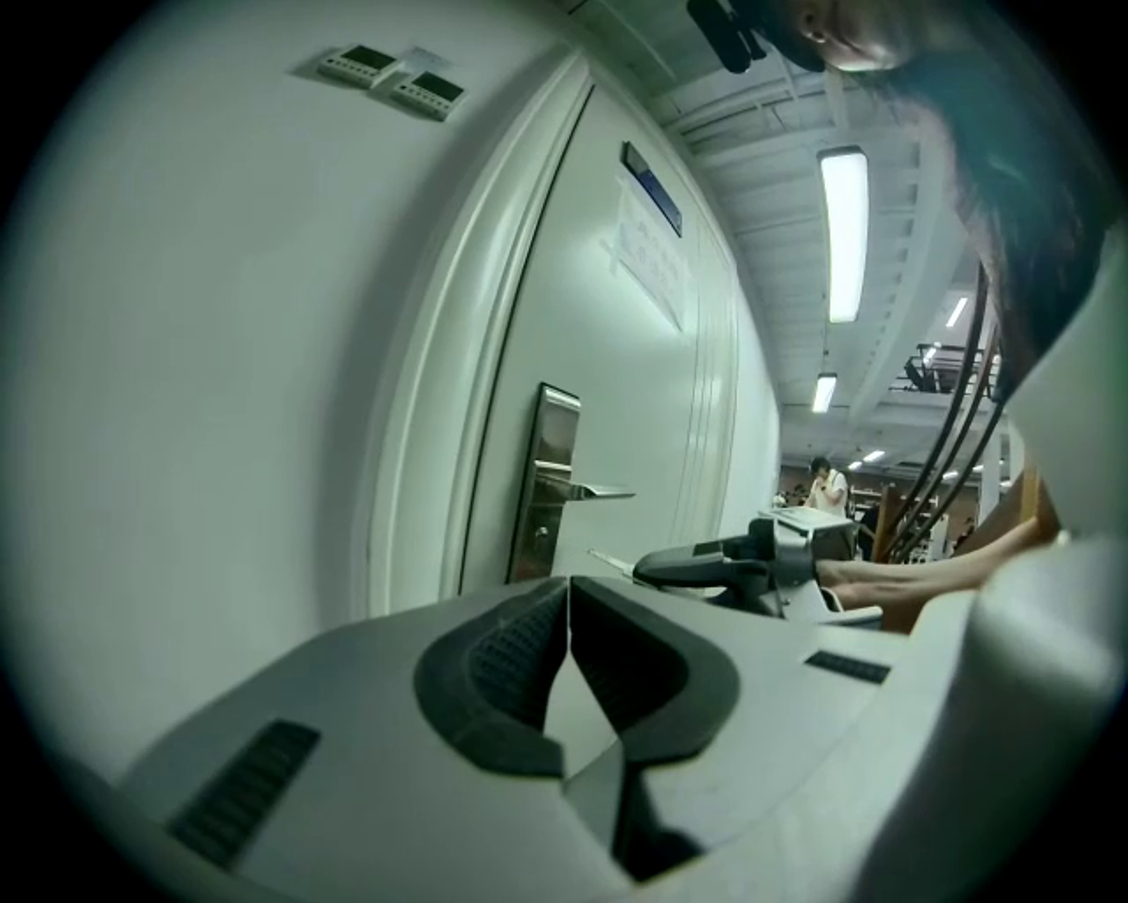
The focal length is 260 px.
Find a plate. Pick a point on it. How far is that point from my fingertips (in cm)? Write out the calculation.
Where the fingertips would meet: at (584, 571), depth: about 11.0 cm
Plate: at (550, 480), depth: about 34.4 cm
Ahead = object depth - fingertip depth = 34.4 - 11.0 = 23.4 cm
Right of the fingertips: about -2.8 cm
Down from the fingertips: about -1.3 cm
Distance = sqrt(ahead^2 + right^2 + down^2) = sqrt(23.4^2 + (-2.8)^2 + (-1.3)^2) = 23.6 cm
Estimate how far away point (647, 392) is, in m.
0.51
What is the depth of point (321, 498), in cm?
17.8
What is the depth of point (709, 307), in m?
0.77
